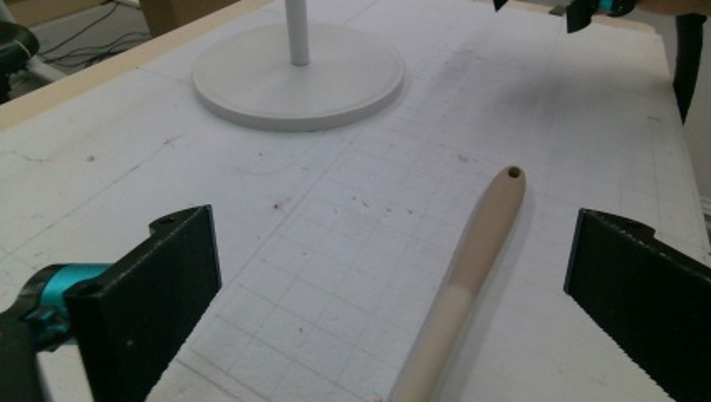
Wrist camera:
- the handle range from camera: 210 millimetres
